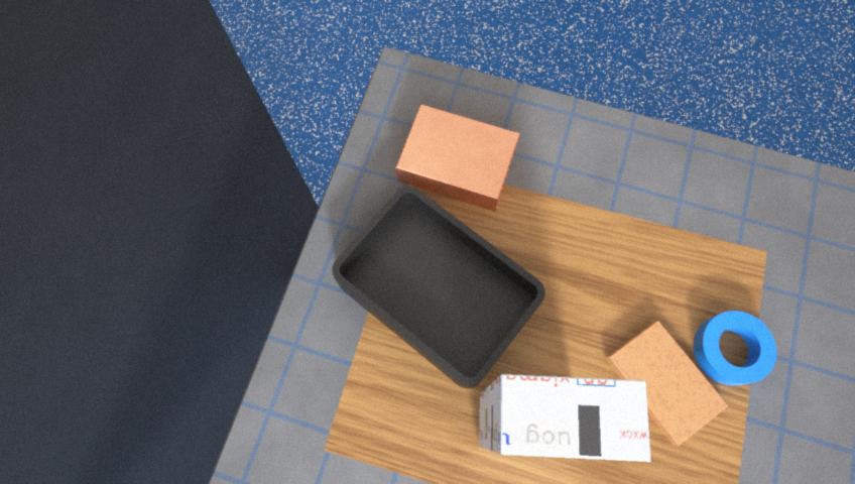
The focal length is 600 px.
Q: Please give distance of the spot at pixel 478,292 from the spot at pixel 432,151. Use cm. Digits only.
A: 12
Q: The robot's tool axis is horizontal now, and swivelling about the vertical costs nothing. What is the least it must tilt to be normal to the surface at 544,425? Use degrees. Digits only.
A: 90
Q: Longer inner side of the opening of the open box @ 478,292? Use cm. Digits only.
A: 14
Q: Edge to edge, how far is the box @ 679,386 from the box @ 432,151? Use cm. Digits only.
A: 15
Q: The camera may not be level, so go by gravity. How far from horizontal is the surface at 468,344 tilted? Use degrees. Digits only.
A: 0
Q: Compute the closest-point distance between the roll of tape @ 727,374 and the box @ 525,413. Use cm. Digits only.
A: 10
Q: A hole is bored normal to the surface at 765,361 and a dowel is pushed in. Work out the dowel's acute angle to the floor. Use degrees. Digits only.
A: 90
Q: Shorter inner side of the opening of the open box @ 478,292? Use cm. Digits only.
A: 9
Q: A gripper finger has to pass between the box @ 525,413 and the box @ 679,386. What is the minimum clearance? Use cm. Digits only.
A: 4
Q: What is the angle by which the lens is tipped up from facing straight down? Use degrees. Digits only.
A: 18
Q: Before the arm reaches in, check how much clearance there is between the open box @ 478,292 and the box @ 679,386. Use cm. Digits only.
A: 7
